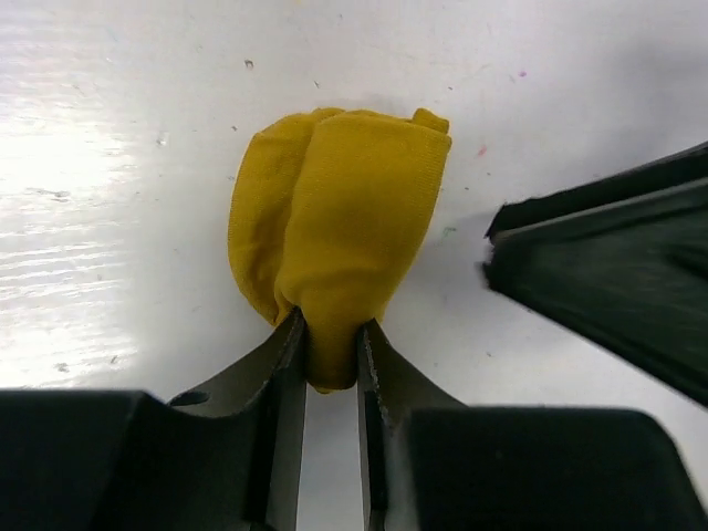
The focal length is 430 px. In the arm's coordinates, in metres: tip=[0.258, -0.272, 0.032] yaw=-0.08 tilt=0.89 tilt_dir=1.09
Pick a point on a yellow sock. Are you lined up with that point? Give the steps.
Yellow sock: pixel (337, 211)
Where the gripper would land if lowered vertically: (335, 319)
Gap right in the picture ≈ -0.006 m
Gap up in the picture ≈ 0.037 m
Picture right, in the arm's axes = (cos(yaw), sin(yaw)) = (cos(-0.08), sin(-0.08)) = (0.997, -0.080)
Picture up, in the arm's axes = (-sin(yaw), cos(yaw)) = (0.080, 0.997)
Move = gap right × picture right + gap up × picture up = -0.006 × (0.997, -0.080) + 0.037 × (0.080, 0.997) = (-0.003, 0.037) m
Goal = tip + move = (0.258, -0.272) + (-0.003, 0.037) = (0.255, -0.235) m
Length of the move = √((-0.003)² + 0.037²) = 0.037 m
Lined up (within 0.02 m)? 0.037 ≥ 0.02, so no
